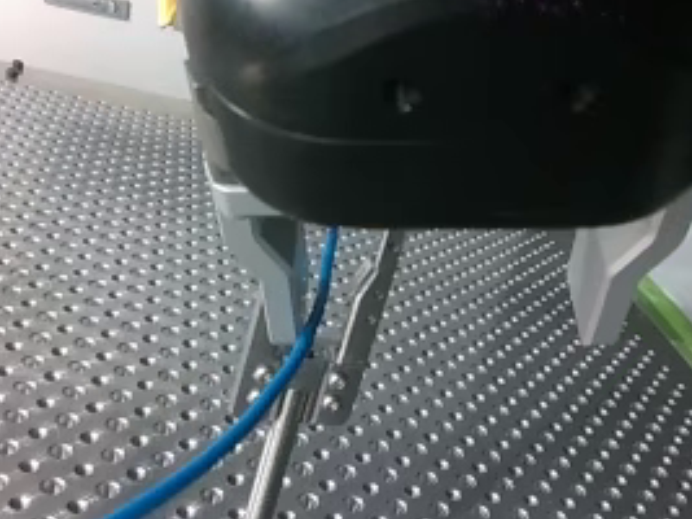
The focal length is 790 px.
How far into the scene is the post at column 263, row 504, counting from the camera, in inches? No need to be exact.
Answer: 9
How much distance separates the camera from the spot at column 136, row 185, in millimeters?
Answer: 580
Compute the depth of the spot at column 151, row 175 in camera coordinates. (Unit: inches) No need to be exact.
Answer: 24
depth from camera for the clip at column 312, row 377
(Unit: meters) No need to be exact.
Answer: 0.20
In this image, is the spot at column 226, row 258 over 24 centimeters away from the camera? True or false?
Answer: True.
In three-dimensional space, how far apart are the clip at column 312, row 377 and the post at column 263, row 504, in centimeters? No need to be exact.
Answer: 4
